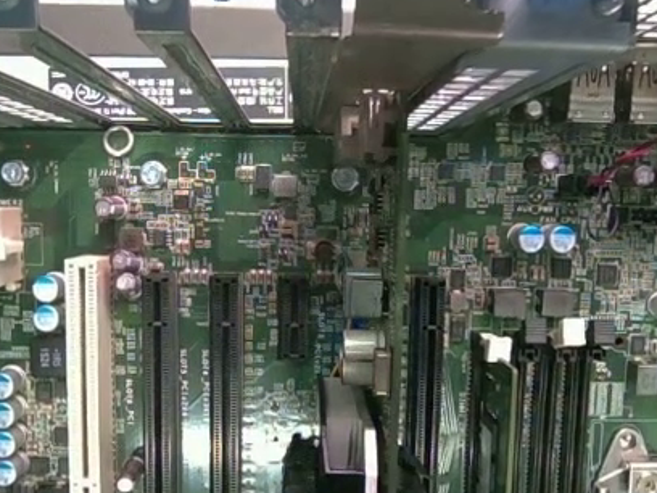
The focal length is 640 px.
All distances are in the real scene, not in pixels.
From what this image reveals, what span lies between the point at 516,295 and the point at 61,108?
0.139 metres

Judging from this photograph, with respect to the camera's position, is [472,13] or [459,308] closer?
[472,13]

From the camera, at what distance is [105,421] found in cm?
18.9

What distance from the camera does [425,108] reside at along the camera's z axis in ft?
0.465

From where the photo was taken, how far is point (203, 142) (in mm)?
193

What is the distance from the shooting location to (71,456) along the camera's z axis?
184 millimetres

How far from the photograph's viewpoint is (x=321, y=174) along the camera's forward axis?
195mm

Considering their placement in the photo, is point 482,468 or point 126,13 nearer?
point 126,13

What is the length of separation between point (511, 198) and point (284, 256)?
0.237 feet

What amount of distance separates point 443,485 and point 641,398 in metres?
0.069

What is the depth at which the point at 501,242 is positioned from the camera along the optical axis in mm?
198

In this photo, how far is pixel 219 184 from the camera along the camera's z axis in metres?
0.193

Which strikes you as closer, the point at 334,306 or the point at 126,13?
the point at 126,13

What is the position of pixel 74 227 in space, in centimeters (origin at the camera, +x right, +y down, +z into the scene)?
(-7.7, -0.6, 19.2)

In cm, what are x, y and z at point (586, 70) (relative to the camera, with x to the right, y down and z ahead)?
(4.0, -2.7, 9.8)

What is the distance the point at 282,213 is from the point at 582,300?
98 mm

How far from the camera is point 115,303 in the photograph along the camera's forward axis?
0.631 ft
